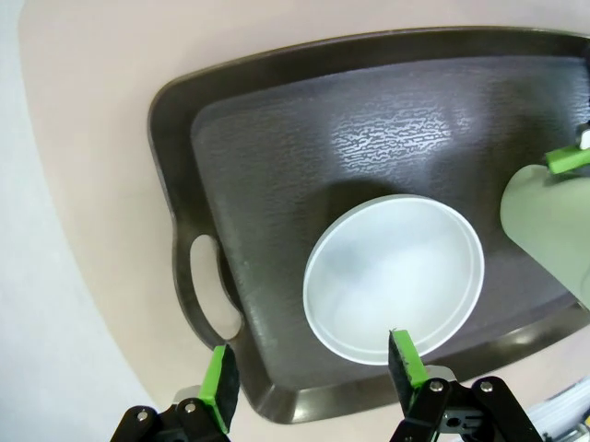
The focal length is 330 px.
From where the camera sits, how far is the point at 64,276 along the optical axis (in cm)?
24.4

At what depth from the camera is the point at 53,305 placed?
25.5cm

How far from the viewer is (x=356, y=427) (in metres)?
0.320

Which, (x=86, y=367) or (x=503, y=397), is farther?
(x=86, y=367)

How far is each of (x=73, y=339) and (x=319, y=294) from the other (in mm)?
245

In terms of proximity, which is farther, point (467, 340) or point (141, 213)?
point (467, 340)

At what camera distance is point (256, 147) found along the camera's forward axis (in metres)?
0.212

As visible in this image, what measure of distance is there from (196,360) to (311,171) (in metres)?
0.183

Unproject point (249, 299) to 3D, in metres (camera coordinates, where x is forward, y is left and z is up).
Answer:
(0.249, 0.030, -0.054)

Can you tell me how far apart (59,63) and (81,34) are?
0.026 m

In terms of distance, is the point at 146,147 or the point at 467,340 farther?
the point at 467,340

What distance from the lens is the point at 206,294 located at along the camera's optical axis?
0.244 metres

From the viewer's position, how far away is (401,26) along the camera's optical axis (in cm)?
19.2

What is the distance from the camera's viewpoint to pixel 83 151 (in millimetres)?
199

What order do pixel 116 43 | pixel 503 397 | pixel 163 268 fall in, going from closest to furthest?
1. pixel 503 397
2. pixel 116 43
3. pixel 163 268

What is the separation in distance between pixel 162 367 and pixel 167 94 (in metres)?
0.224

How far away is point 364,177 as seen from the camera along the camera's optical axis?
22.5cm

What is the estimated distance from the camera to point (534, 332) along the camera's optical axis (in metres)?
0.287

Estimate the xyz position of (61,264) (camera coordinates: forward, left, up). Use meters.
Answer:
(0.240, 0.196, -0.031)

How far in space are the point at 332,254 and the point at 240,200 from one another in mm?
72

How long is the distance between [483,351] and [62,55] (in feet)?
1.479

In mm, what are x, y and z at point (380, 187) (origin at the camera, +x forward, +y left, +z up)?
(229, -64, 29)

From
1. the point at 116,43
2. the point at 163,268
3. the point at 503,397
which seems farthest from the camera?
the point at 163,268
